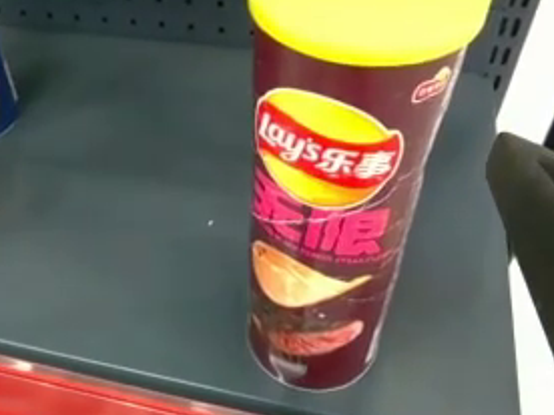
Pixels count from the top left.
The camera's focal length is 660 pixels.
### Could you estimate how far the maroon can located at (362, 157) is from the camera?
Depth: 7.8 inches.

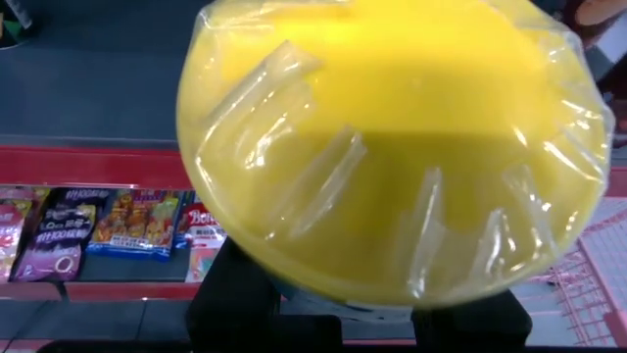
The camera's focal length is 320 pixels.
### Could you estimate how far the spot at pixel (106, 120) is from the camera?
Depth: 12.4 inches.

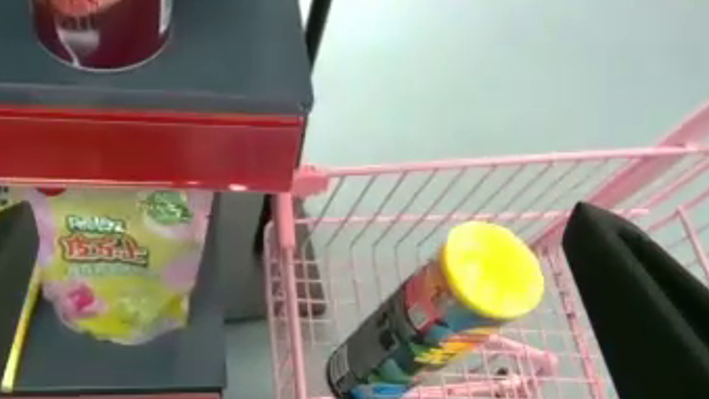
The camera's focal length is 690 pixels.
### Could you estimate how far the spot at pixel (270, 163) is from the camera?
Depth: 13.3 inches.

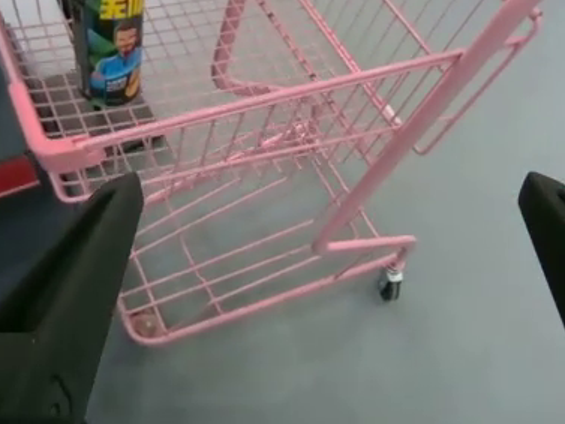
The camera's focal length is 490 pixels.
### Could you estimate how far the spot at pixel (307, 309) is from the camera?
Depth: 43.6 inches.

